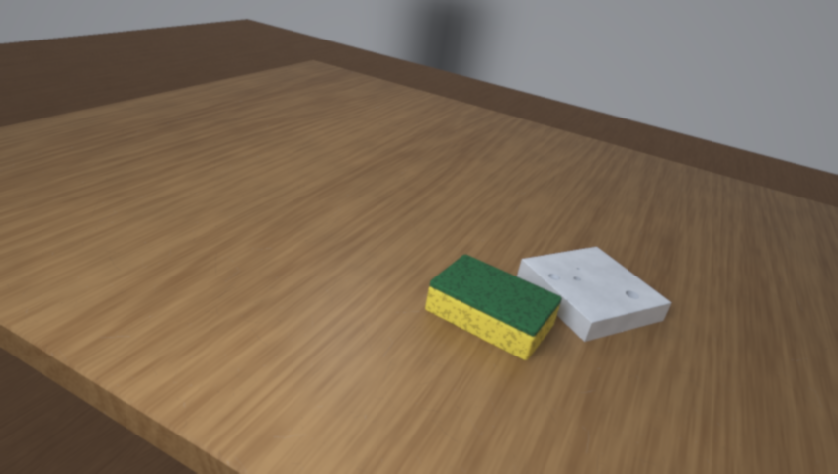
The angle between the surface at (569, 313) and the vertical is 0°.
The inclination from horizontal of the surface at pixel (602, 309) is 0°.
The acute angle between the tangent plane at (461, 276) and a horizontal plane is 0°.
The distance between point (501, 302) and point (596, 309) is 3.6 in.
